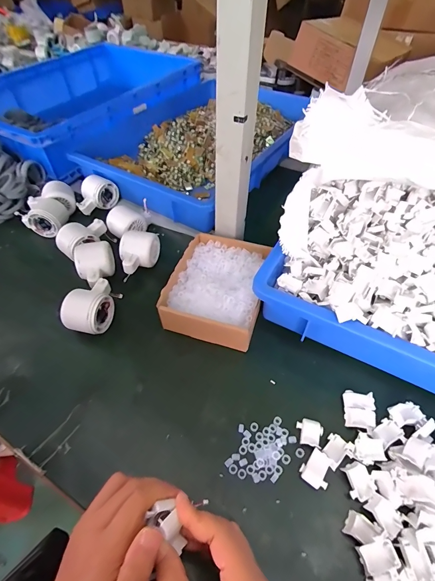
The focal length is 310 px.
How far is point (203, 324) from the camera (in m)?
0.442
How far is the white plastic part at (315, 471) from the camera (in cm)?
32.8
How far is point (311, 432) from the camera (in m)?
0.350
